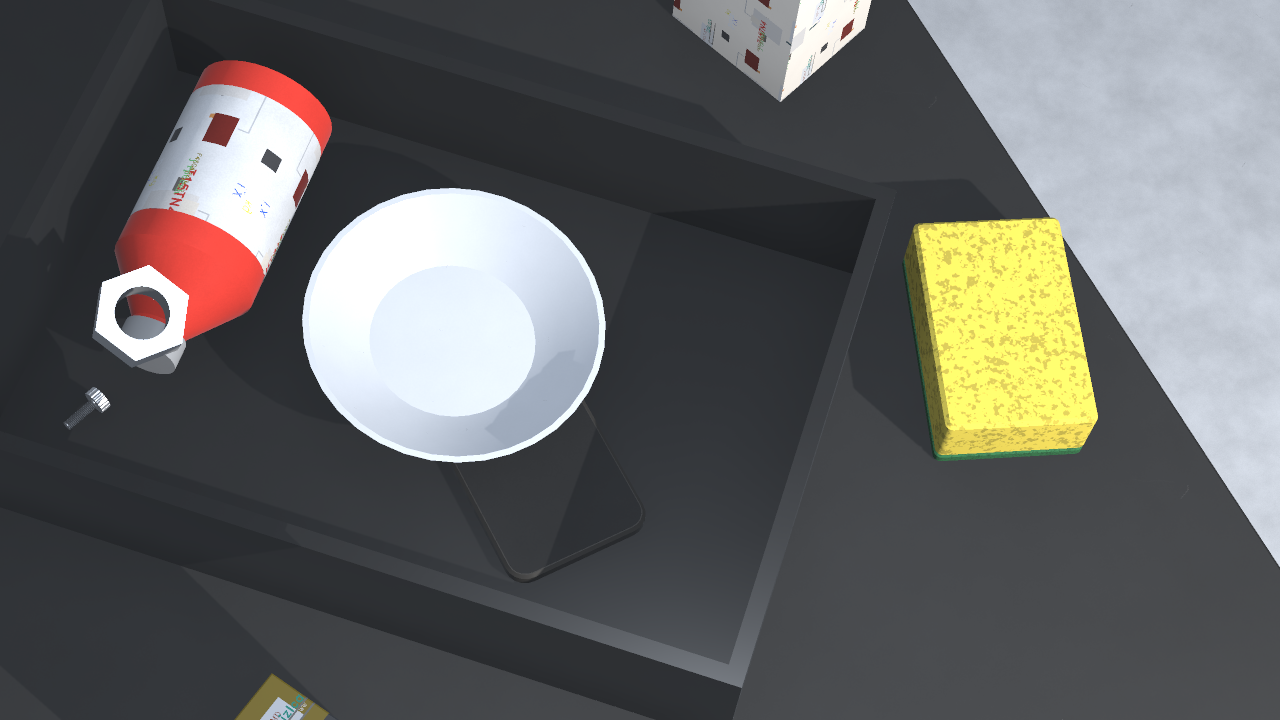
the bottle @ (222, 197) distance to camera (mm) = 1027
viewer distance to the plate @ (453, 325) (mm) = 1060
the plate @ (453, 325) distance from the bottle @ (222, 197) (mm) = 125
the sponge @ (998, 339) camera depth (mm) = 1052
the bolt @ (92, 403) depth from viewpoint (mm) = 1040
